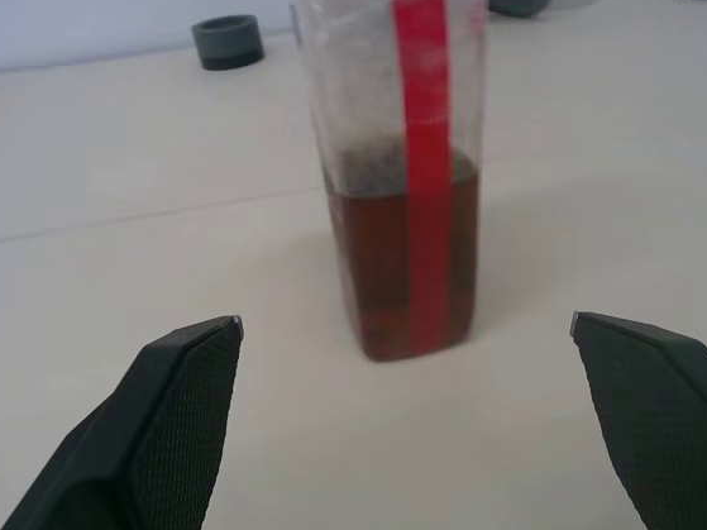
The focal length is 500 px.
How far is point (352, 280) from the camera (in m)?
0.170
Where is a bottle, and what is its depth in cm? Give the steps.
Location: (400, 173)
Edges: (323, 173), (478, 173)
Apparent size = 478 - 323 = 155 px
True size ~ 4.9 cm
Depth = focal length * true size / apparent size = 500 * 4.9 / 155 = 15.8 cm
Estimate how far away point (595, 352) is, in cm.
9.5
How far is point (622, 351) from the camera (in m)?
0.085
